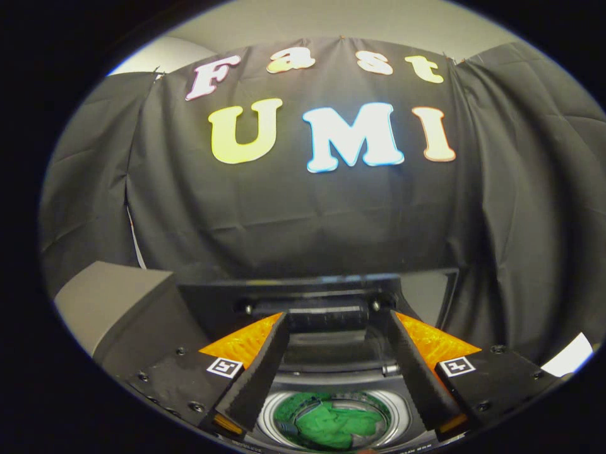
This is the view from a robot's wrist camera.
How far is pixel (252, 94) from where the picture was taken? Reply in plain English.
Looking through the camera, pixel (252, 94) is about 71.5 centimeters away.
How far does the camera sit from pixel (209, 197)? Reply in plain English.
The distance between the lens and pixel (209, 197) is 76.9 centimeters.
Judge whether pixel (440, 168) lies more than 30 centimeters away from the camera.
yes
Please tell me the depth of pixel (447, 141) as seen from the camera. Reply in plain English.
The range from the camera to pixel (447, 141) is 64.8 centimeters.
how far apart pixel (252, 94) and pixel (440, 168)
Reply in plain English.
The vector from pixel (252, 94) to pixel (440, 168) has a length of 89.5 centimeters.
